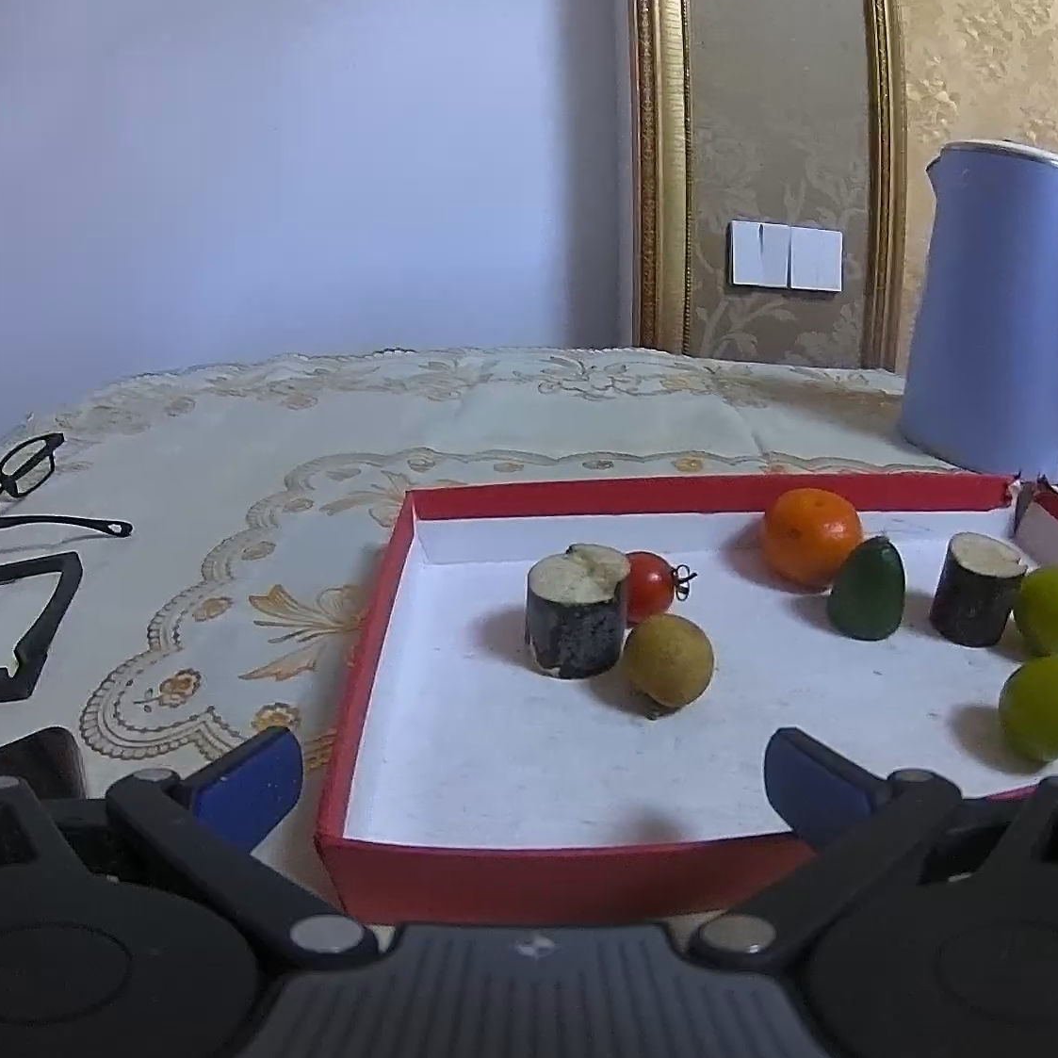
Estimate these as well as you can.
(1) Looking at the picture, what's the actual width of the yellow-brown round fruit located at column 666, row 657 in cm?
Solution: 2.9
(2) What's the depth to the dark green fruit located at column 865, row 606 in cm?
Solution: 24.0
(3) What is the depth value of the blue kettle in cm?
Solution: 37.8
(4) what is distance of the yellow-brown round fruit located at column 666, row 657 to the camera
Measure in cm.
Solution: 20.6
